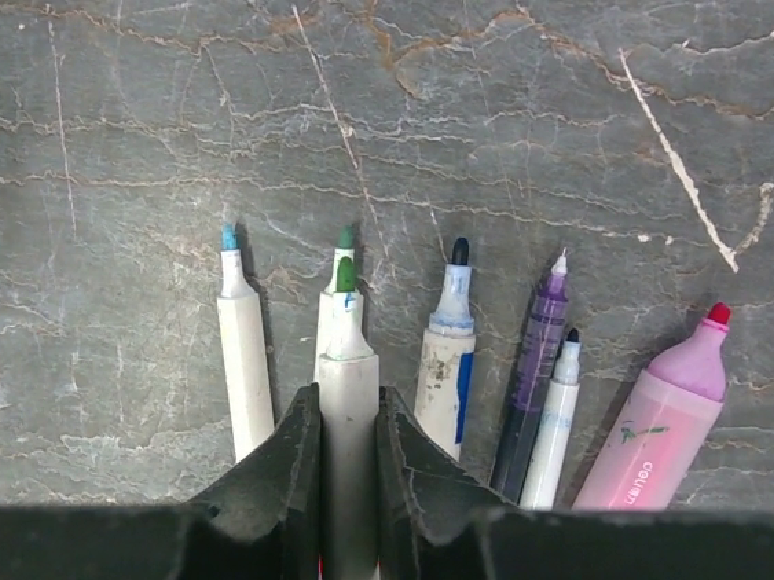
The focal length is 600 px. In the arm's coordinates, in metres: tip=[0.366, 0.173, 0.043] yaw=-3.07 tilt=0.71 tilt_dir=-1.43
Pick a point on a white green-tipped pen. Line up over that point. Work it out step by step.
White green-tipped pen: at (345, 371)
Where the gripper would land: (360, 367)
Error right in the image ≈ 0.000 m
Error up in the image ≈ 0.013 m
Image right, in the arm's axes = (cos(yaw), sin(yaw)) = (cos(-3.07), sin(-3.07)) = (-0.997, -0.072)
Image up, in the arm's axes = (-sin(yaw), cos(yaw)) = (0.072, -0.997)
Move = error right · image right + error up · image up = 0.000 · (-0.997, -0.072) + 0.013 · (0.072, -0.997) = (0.001, -0.013) m
Goal = tip + move = (0.366, 0.173) + (0.001, -0.013) = (0.367, 0.160) m
Length of the move = √(0.001² + (-0.013)²) = 0.013 m
Already lined up (within 0.02 m)? 0.013 < 0.02, so yes
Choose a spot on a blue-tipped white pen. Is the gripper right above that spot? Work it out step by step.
Blue-tipped white pen: at (245, 364)
Where the gripper would land: (360, 367)
Error right in the image ≈ -0.034 m
Error up in the image ≈ 0.002 m
Image right, in the arm's axes = (cos(yaw), sin(yaw)) = (cos(-3.07), sin(-3.07)) = (-0.997, -0.072)
Image up, in the arm's axes = (-sin(yaw), cos(yaw)) = (0.072, -0.997)
Move = error right · image right + error up · image up = -0.034 · (-0.997, -0.072) + 0.002 · (0.072, -0.997) = (0.034, 0.000) m
Goal = tip + move = (0.366, 0.173) + (0.034, 0.000) = (0.400, 0.173) m
Length of the move = √(0.034² + 0.000²) = 0.034 m
Lined up (within 0.02 m)? 0.034 ≥ 0.02, so no
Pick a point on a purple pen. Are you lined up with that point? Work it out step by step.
Purple pen: at (536, 371)
Where the gripper would land: (360, 367)
Error right in the image ≈ 0.051 m
Error up in the image ≈ 0.001 m
Image right, in the arm's axes = (cos(yaw), sin(yaw)) = (cos(-3.07), sin(-3.07)) = (-0.997, -0.072)
Image up, in the arm's axes = (-sin(yaw), cos(yaw)) = (0.072, -0.997)
Move = error right · image right + error up · image up = 0.051 · (-0.997, -0.072) + 0.001 · (0.072, -0.997) = (-0.051, -0.005) m
Goal = tip + move = (0.366, 0.173) + (-0.051, -0.005) = (0.315, 0.168) m
Length of the move = √((-0.051)² + (-0.005)²) = 0.051 m
Lined up (within 0.02 m)? 0.051 ≥ 0.02, so no
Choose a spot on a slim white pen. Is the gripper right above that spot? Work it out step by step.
Slim white pen: at (557, 413)
Where the gripper would land: (360, 367)
Error right in the image ≈ 0.057 m
Error up in the image ≈ -0.011 m
Image right, in the arm's axes = (cos(yaw), sin(yaw)) = (cos(-3.07), sin(-3.07)) = (-0.997, -0.072)
Image up, in the arm's axes = (-sin(yaw), cos(yaw)) = (0.072, -0.997)
Move = error right · image right + error up · image up = 0.057 · (-0.997, -0.072) + (-0.011) · (0.072, -0.997) = (-0.058, 0.007) m
Goal = tip + move = (0.366, 0.173) + (-0.058, 0.007) = (0.308, 0.180) m
Length of the move = √((-0.058)² + 0.007²) = 0.058 m
Lined up (within 0.02 m)? 0.058 ≥ 0.02, so no
